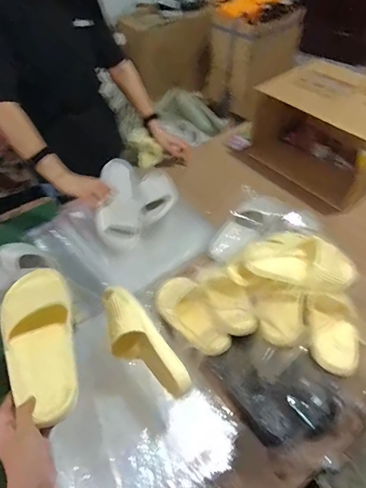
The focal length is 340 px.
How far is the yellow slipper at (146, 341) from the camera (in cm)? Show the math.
Edges: (105, 289), (182, 396)
True size across the view ≈ 23.7 cm
Size in the image = √((182 − 105)² + (396 − 289)²) = 132 px
Depth = focal length × true size / size in the image = 340 × 23.7 / 132 = 61.0 cm
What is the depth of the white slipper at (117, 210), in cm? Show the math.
Edges: (113, 159), (120, 251)
True size across the view ≈ 26.5 cm
Size in the image = √((120 − 113)² + (251 − 159)²) = 92 px
Depth = focal length × true size / size in the image = 340 × 26.5 / 92 = 97.9 cm
